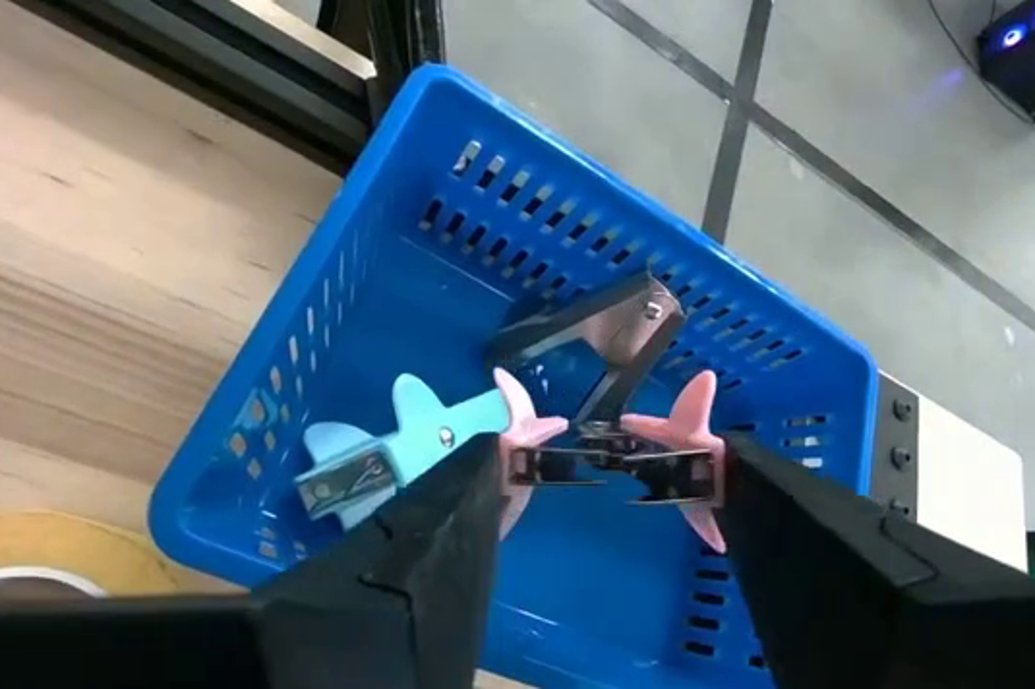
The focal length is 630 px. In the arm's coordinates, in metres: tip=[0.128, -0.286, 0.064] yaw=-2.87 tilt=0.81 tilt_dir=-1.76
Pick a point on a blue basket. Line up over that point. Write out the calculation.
Blue basket: pixel (478, 221)
Spot straight below the gripper: (617, 456)
Gap right in the image ≈ -0.010 m
Gap up in the image ≈ 0.075 m
Image right, in the arm's axes = (cos(yaw), sin(yaw)) = (cos(-2.87), sin(-2.87)) = (-0.963, -0.268)
Image up, in the arm's axes = (-sin(yaw), cos(yaw)) = (0.268, -0.963)
Move = gap right · image right + gap up · image up = -0.010 · (-0.963, -0.268) + 0.075 · (0.268, -0.963) = (0.030, -0.070) m
New position = tip + move = (0.128, -0.286) + (0.030, -0.070) = (0.158, -0.356) m
Length of the move = √(0.030² + (-0.070)²) = 0.076 m
Lined up before the move (within 0.02 m)? 0.076 ≥ 0.02, so no
